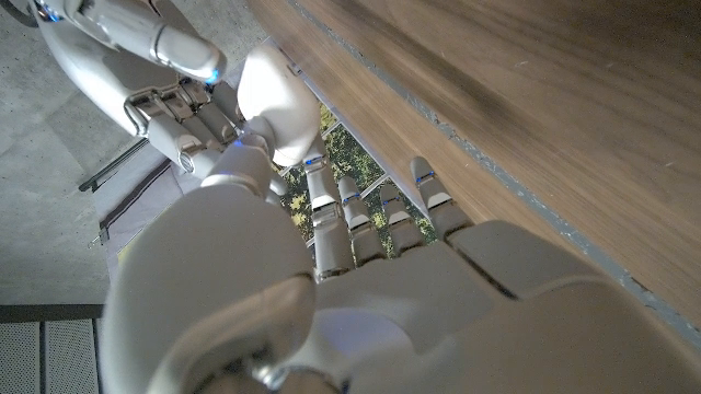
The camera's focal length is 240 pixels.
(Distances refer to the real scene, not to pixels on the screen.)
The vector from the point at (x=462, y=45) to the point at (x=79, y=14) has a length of 22.7 centimetres.
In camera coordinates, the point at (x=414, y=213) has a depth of 51.1 centimetres.
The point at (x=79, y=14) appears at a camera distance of 12.6 centimetres.
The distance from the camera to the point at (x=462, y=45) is 17.5 centimetres.
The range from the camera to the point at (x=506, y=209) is 25.6 centimetres.
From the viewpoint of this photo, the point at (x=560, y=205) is 18.8 centimetres away.
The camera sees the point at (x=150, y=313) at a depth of 4.0 centimetres.
